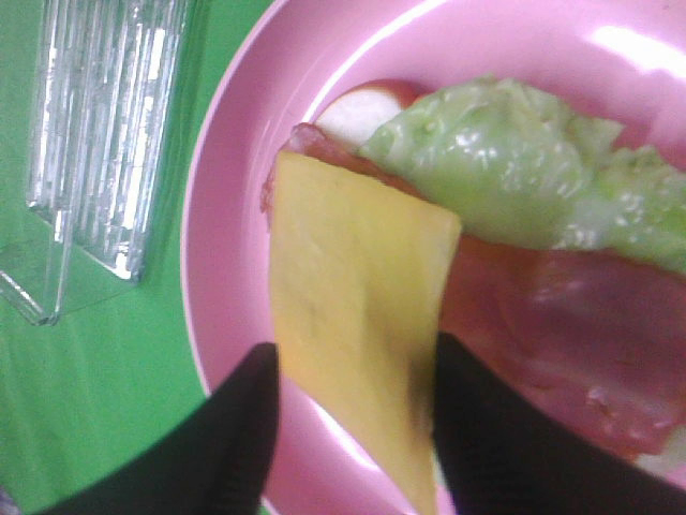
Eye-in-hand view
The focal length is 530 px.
**Give a pixel on the cheese, and its distance along the optical axis in millimeters. Return JSON.**
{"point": [348, 322], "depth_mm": 142}

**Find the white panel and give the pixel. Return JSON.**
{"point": null}

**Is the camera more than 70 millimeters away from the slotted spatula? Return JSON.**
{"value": null}

